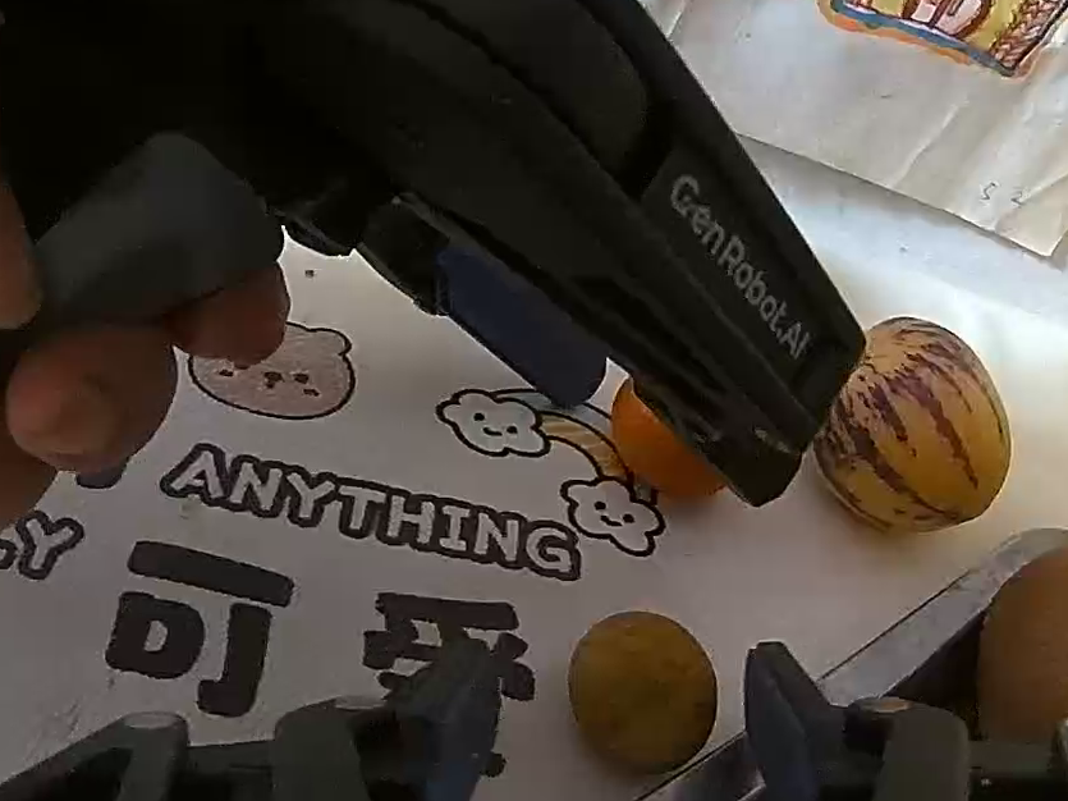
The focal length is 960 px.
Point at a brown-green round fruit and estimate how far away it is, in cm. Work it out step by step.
Pixel: (645, 687)
Endpoints: (642, 613), (642, 772)
Size in the image = 772 - 613 = 159 px
Real size ≈ 2.8 cm
Distance = focal length · real size / size in the image = 960 · 2.8 / 159 = 16.9 cm
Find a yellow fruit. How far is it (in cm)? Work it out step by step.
Pixel: (915, 445)
Endpoints: (877, 526), (967, 346)
Size in the image = √((967 - 877)² + (526 - 346)²) = 201 px
Real size ≈ 4.8 cm
Distance = focal length · real size / size in the image = 960 · 4.8 / 201 = 22.9 cm
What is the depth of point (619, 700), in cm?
15.9
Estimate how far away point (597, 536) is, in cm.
20.6
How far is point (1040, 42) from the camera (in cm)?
27.9
